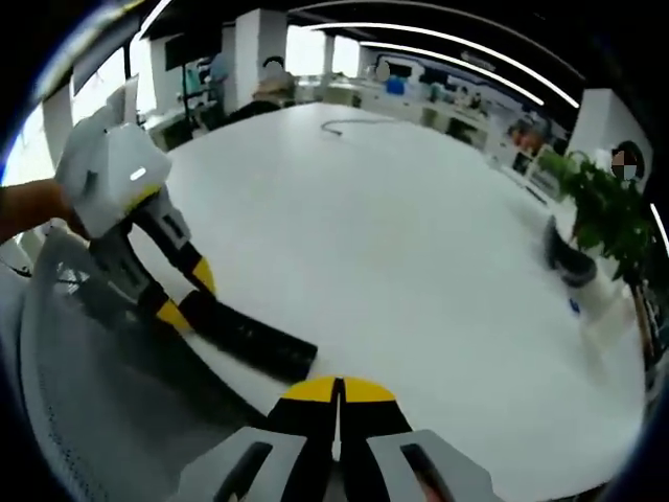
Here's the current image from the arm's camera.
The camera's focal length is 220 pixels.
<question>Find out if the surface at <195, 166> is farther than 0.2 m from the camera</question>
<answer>Yes</answer>
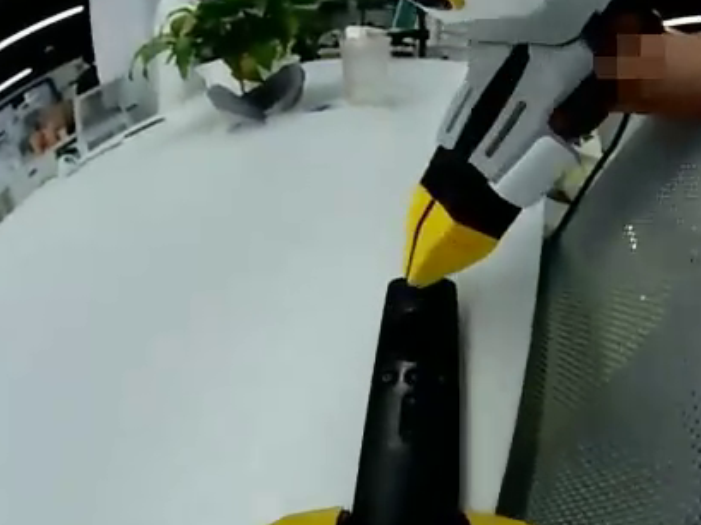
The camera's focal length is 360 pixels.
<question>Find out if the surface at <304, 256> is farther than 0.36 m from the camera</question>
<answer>No</answer>
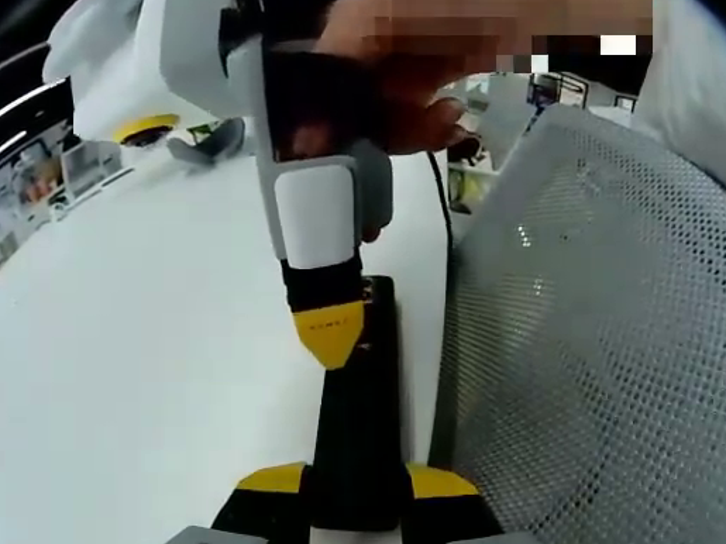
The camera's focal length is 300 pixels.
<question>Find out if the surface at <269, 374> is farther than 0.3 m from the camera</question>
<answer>No</answer>
